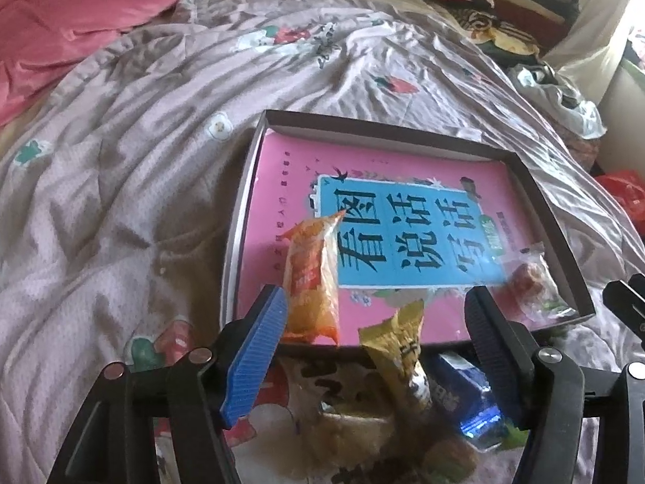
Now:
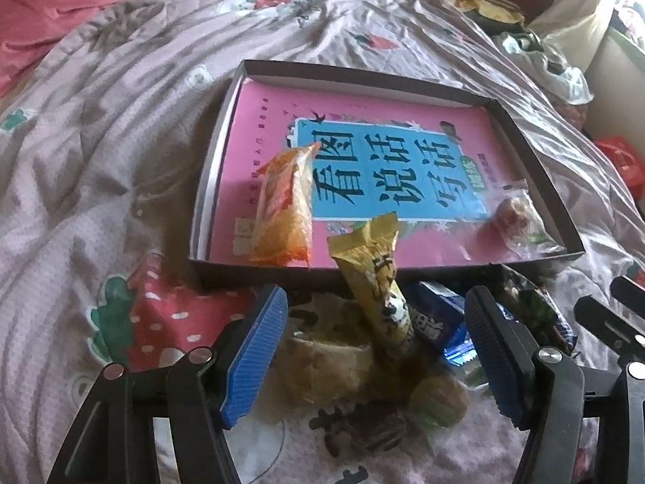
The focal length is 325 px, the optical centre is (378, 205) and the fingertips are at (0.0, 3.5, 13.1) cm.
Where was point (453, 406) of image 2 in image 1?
[463, 466]
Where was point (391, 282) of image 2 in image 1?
[415, 364]
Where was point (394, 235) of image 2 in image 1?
[420, 320]
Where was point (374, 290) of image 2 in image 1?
[399, 373]
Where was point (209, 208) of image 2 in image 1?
[234, 276]
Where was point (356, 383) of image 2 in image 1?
[377, 449]
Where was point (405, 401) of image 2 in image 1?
[419, 460]
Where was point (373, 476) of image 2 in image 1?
out of view
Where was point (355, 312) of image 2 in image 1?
[377, 381]
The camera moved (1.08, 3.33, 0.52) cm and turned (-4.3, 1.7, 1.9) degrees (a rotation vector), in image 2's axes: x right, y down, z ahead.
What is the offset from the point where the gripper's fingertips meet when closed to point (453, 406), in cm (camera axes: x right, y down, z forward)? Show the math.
Same point in image 1: (463, 466)
Lens distortion: too large to triangulate
Depth ≈ 15.1 cm
Right of the camera ≈ 4.1 cm
Down from the camera ≈ 11.1 cm
From the fingertips = (right, down, depth) - fingertips = (4.1, 11.1, 15.1) - (0.0, 3.5, 13.1) = (4.1, 7.6, 2.0) cm
If I closed now, would that point be between the fingertips? no
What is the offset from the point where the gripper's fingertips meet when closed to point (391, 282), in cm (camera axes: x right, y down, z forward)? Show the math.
Same point in image 1: (415, 364)
Lens distortion: too large to triangulate
Depth ≈ 15.6 cm
Right of the camera = (x - centre x) × depth / focal length = (391 - 378) × 15.6 / 325 = 0.6 cm
Down from the camera = (y - centre y) × depth / focal length = (282 - 205) × 15.6 / 325 = 3.7 cm
From the fingertips = (right, down, depth) - fingertips = (0.6, 3.7, 15.6) - (0.0, 3.5, 13.1) = (0.6, 0.2, 2.5) cm
If I closed now, would that point be between the fingertips? no
